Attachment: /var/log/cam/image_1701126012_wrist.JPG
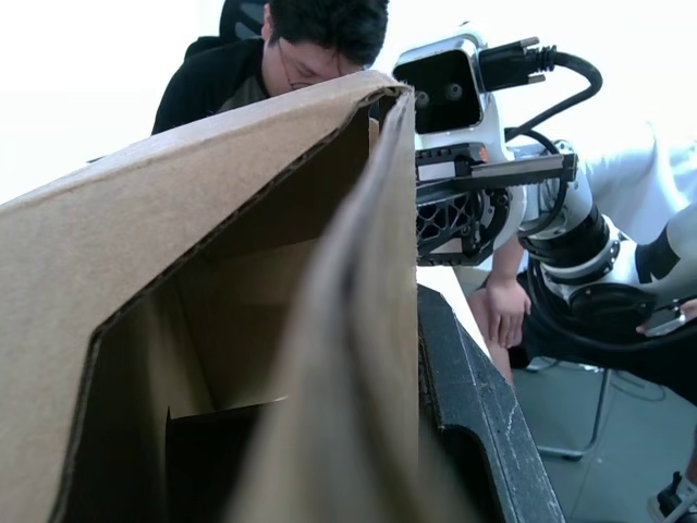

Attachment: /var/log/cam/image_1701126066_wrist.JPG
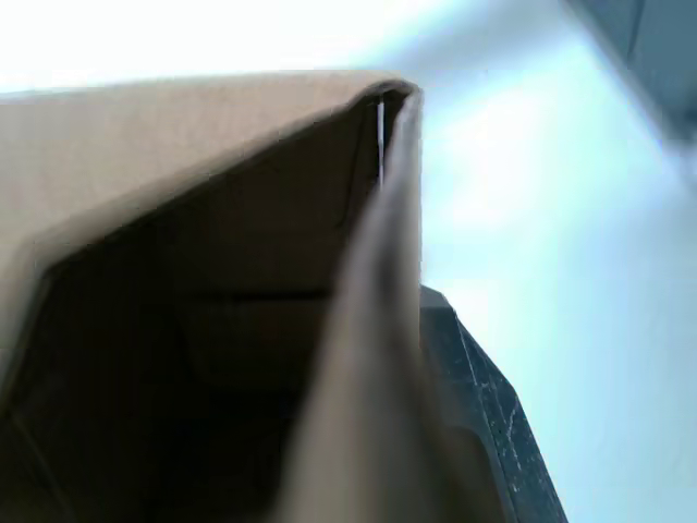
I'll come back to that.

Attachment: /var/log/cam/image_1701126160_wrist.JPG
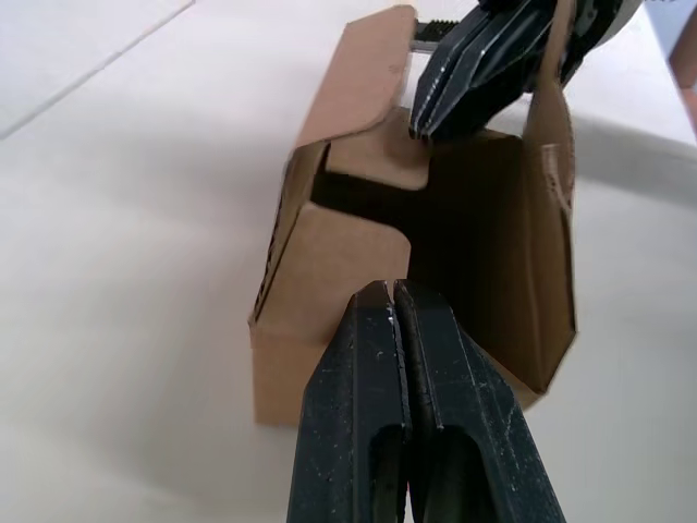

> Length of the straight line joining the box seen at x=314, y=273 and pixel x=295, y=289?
0.006 metres.
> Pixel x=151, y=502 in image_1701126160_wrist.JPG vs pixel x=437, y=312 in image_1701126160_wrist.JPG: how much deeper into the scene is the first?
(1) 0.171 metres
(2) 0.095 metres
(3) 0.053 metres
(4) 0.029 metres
3
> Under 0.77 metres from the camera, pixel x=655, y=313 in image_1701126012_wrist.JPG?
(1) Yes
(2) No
1
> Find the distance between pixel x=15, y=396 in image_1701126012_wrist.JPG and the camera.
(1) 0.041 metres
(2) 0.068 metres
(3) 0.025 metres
2
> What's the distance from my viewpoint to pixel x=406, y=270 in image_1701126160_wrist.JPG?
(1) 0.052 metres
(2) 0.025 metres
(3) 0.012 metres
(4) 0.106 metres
4
